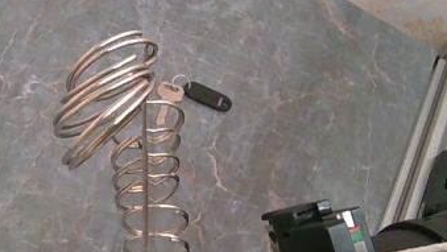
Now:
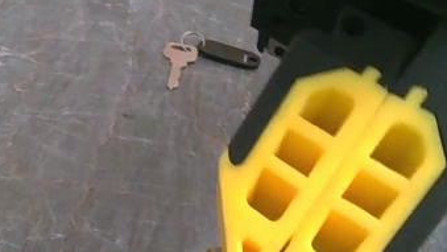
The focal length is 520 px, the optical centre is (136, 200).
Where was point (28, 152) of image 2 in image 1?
[47, 172]
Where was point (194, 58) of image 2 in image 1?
[180, 98]
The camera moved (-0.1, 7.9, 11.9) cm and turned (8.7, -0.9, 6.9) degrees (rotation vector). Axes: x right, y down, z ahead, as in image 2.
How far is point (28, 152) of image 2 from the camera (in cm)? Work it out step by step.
Same point in image 1: (47, 172)
Lens distortion: small
Corrected for the turn = (47, 172) rotated by (-8.7, 0.9, -6.9) degrees = (57, 261)
Parallax in y = 261 - 152 = 109 px
Pixels from centre = 261 - 200 = 61 px
Depth = (focal length * move down - pixels from centre * move ahead) / parallax = (520 * 7.9 - 61 * 11.9) / 109 = (4108 - 725.9) / 109 = 3382.1 / 109 = 31.0 cm
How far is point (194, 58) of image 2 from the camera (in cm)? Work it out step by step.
Same point in image 1: (180, 98)
Lens distortion: small
Corrected for the turn = (180, 98) rotated by (-8.7, 0.9, -6.9) degrees = (180, 173)
Parallax in y = 173 - 58 = 115 px
Pixels from centre = 173 - 200 = -27 px
Depth = (focal length * move down - pixels from centre * move ahead) / parallax = (520 * 7.9 - (-27) * 11.9) / 115 = (4108 - (-321.3)) / 115 = 4429.3 / 115 = 38.5 cm
